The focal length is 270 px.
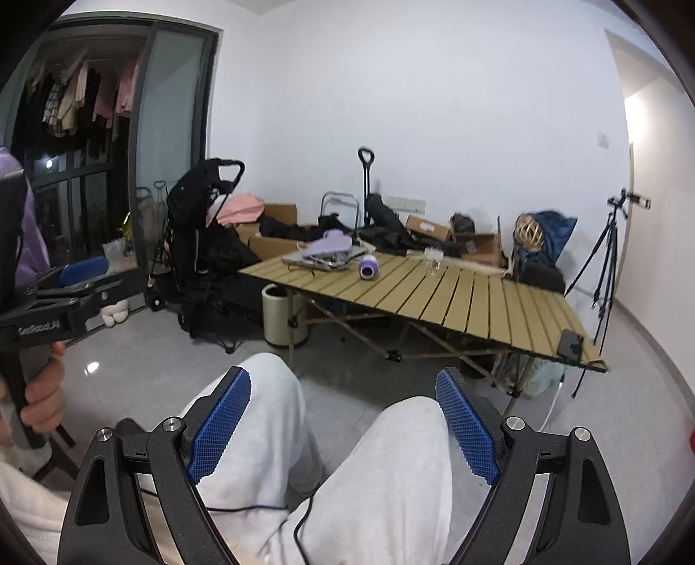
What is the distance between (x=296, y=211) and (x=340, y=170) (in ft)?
1.548

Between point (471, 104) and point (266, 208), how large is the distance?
166.9 cm

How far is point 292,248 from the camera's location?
50.58 inches

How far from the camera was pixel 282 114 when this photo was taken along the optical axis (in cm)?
169.8

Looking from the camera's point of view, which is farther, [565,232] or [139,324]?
[139,324]

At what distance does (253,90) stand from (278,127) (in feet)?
1.730

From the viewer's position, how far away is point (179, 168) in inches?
61.69

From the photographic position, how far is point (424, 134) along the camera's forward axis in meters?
1.339

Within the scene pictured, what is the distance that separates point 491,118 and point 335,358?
62.39 inches

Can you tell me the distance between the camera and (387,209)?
1.434 m

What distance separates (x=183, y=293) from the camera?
1.154 m

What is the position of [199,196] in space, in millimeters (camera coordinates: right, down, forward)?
(-646, -441, 1019)

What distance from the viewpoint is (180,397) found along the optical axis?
2.960 feet

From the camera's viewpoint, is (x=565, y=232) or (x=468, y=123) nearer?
(x=565, y=232)

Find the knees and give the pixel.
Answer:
(403, 439)

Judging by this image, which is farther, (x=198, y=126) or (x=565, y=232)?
(x=198, y=126)

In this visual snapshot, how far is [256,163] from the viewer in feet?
6.391

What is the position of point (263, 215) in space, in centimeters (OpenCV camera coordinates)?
(-63.2, -62.7, 200.8)
